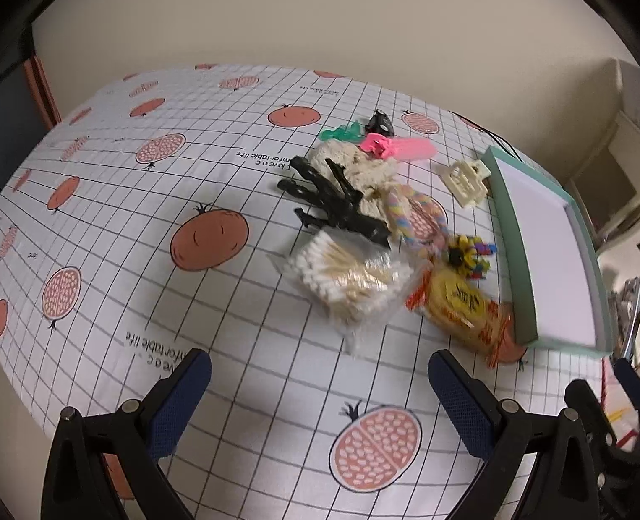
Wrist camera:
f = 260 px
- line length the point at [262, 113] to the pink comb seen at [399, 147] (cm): 20.1
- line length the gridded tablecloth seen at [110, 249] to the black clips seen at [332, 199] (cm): 23.0
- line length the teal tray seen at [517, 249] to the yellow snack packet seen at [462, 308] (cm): 12.0
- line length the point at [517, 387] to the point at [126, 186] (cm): 49.4
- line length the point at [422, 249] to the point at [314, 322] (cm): 11.5
